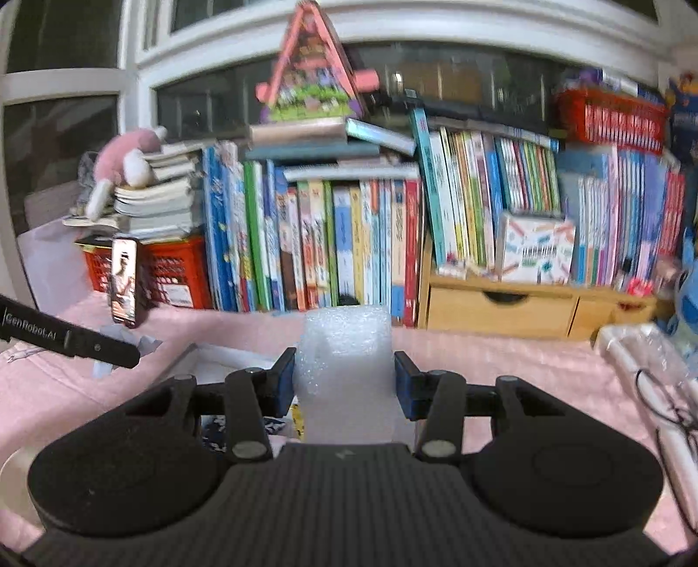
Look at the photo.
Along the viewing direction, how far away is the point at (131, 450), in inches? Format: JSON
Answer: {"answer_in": 1.8}
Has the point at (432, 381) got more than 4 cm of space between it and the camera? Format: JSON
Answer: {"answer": true}
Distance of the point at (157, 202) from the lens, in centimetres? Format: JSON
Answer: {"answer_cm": 48.3}
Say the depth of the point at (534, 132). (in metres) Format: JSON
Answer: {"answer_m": 0.409}
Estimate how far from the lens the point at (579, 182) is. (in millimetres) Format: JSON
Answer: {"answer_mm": 372}
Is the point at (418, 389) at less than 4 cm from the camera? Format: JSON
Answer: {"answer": false}
